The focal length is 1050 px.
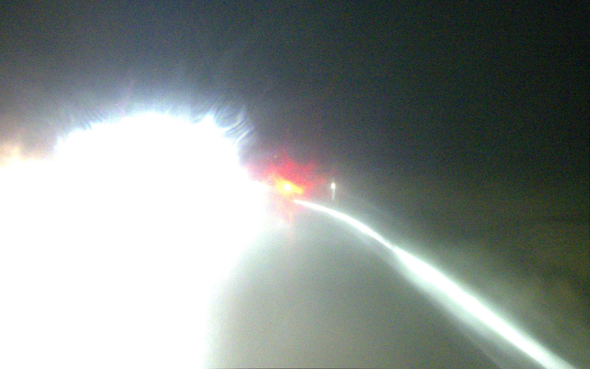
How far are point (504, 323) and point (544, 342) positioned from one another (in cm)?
118

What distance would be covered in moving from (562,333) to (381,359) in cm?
150

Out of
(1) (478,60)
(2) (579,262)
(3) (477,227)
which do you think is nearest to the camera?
(2) (579,262)

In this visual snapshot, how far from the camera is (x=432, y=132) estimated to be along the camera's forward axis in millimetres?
42672

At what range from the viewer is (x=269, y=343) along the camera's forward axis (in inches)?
368

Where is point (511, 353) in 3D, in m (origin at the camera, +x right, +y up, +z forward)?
(1.79, -1.41, 8.64)

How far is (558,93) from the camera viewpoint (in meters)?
29.1

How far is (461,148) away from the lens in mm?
38853

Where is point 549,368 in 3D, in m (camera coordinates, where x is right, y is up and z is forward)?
(1.94, -1.41, 7.97)

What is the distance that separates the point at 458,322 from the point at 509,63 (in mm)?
21556

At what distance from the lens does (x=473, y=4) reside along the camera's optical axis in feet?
101

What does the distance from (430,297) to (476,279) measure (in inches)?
22.7

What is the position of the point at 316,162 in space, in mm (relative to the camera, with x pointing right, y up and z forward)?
(569, 432, 25264)

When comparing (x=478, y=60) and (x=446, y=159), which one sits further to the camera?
(x=446, y=159)

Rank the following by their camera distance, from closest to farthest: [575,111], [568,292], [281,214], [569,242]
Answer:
[568,292], [569,242], [281,214], [575,111]

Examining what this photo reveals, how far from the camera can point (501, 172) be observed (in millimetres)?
31814

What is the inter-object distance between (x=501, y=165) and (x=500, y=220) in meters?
7.18

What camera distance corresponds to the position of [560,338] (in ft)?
28.1

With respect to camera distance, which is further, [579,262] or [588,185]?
[588,185]

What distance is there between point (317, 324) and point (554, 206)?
53.5ft

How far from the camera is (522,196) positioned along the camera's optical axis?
2858cm

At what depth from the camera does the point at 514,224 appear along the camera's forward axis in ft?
77.8

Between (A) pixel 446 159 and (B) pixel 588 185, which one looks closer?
(B) pixel 588 185
